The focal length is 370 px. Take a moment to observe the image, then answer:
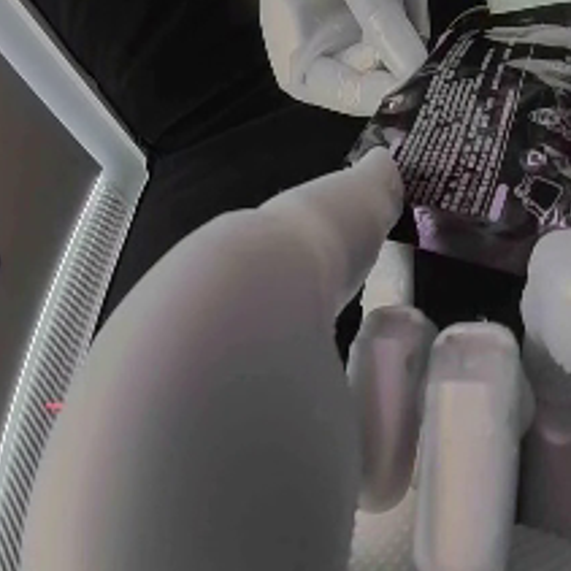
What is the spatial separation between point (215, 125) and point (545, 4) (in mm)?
1513

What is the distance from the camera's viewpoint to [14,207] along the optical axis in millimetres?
1216

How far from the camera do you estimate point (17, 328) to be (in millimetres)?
1185

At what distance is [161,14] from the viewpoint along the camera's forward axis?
1.28 meters

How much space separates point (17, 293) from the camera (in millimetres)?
1203

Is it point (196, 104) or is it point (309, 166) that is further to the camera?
point (196, 104)

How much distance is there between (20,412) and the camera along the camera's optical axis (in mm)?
1138

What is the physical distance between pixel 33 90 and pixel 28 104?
5.8 centimetres

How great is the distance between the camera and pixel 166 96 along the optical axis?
1556mm

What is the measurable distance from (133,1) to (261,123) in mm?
670

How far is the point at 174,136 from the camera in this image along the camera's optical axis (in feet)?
5.55

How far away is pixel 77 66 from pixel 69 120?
23.6cm

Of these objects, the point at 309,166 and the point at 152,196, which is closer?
the point at 309,166

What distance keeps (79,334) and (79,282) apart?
0.556ft

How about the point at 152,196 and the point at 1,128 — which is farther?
the point at 152,196

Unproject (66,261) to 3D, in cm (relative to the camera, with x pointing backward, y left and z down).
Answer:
(-137.3, 90.0, -8.5)

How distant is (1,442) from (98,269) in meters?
0.69

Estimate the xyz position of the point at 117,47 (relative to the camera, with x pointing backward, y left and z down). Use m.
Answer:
(-1.415, 0.745, -0.834)

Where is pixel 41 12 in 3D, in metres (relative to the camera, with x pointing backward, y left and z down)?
(-1.308, 1.115, -0.988)

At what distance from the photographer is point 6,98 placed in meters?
1.19

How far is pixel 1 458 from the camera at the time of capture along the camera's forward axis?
1051mm
